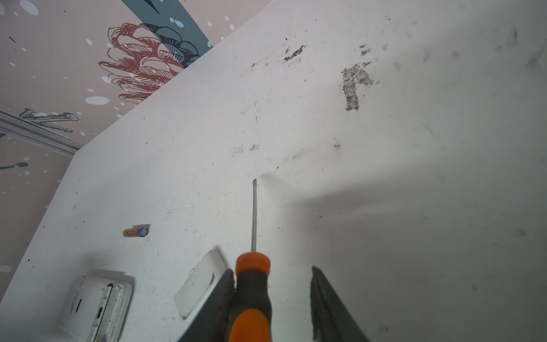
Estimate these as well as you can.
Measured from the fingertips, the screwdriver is 1 inch away.
